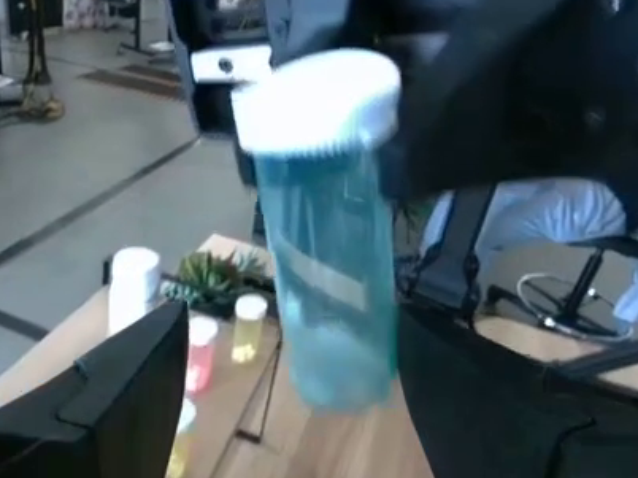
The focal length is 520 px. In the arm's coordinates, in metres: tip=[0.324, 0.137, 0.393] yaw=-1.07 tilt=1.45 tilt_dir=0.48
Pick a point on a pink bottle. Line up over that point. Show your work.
Pink bottle: at (203, 327)
Spot straight below the gripper: (301, 327)
Offset right in the image ≈ -0.030 m
Offset up in the image ≈ 0.257 m
Image right, in the arm's axes = (cos(yaw), sin(yaw)) = (cos(-1.07), sin(-1.07)) = (0.480, -0.877)
Image up, in the arm's axes = (-sin(yaw), cos(yaw)) = (0.877, 0.480)
Move = offset right * image right + offset up * image up = -0.030 * (0.480, -0.877) + 0.257 * (0.877, 0.480) = (0.211, 0.150) m
New position = tip + move = (0.324, 0.137) + (0.211, 0.150) = (0.535, 0.287) m
Length of the move = sqrt(0.211^2 + 0.150^2) = 0.259 m
Lined up already (within 0.02 m)? 0.259 >= 0.02, so no
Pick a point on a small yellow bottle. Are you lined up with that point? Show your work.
Small yellow bottle: at (253, 305)
Spot straight below the gripper: (301, 327)
Offset right in the image ≈ 0.010 m, after correcting for the viewing angle (in raw pixels, the point is left of the landing spot)
Offset up in the image ≈ 0.292 m
Image right, in the arm's axes = (cos(yaw), sin(yaw)) = (cos(-1.07), sin(-1.07)) = (0.480, -0.877)
Image up, in the arm's axes = (-sin(yaw), cos(yaw)) = (0.877, 0.480)
Move = offset right * image right + offset up * image up = 0.010 * (0.480, -0.877) + 0.292 * (0.877, 0.480) = (0.261, 0.131) m
New position = tip + move = (0.324, 0.137) + (0.261, 0.131) = (0.585, 0.268) m
Length of the move = sqrt(0.261^2 + 0.131^2) = 0.292 m
Lined up (within 0.02 m)? 0.292 >= 0.02, so no
